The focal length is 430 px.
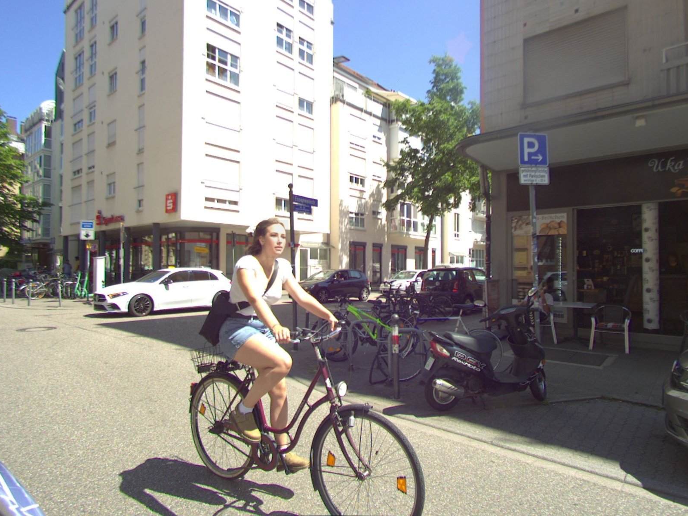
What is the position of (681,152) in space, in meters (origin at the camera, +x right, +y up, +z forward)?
(5.62, 1.71, 7.26)

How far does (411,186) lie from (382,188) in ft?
7.33

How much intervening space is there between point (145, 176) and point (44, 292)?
21.5ft

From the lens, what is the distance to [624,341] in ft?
23.9

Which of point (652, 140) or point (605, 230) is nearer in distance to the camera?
point (652, 140)

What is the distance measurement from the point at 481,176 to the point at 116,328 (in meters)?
21.5

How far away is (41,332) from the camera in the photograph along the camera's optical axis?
947 cm

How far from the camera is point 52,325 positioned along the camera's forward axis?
411 inches

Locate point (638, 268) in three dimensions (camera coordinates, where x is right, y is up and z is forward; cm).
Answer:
(774, -28, 1144)

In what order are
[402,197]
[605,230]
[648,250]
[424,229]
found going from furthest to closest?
[424,229]
[402,197]
[648,250]
[605,230]

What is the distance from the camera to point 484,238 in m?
44.2

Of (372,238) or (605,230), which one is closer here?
(605,230)

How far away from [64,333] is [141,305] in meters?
2.93

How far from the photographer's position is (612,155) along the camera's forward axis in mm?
5032

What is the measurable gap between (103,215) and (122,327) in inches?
620

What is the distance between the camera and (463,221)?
40.6 metres

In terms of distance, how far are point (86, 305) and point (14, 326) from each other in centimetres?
549

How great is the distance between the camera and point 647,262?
37.9 feet

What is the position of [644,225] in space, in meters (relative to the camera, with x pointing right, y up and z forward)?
(8.18, 0.85, 11.84)

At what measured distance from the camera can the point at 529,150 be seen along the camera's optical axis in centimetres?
792

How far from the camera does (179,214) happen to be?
17.9 m

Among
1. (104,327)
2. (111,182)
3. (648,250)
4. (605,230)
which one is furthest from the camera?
(111,182)

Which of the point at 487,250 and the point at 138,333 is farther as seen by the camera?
the point at 487,250
